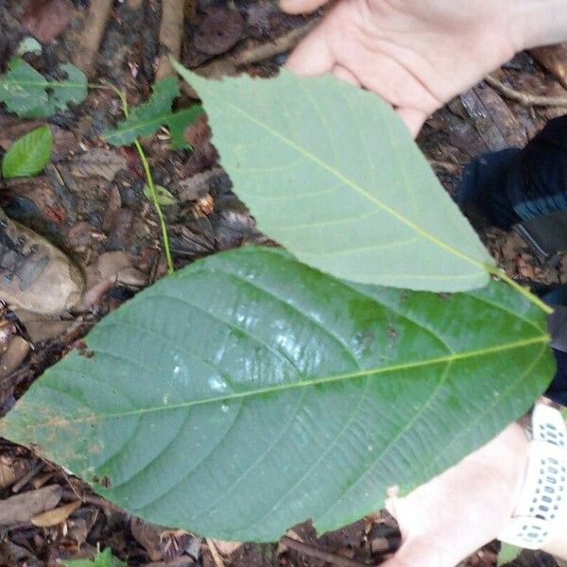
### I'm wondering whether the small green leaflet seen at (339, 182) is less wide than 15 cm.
Yes

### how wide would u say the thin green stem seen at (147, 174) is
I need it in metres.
0.003 m

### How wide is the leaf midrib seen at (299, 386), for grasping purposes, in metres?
0.003 m

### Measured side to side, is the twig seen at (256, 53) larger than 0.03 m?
No

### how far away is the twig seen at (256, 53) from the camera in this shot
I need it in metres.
0.744 m

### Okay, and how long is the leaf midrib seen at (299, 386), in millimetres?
269 mm

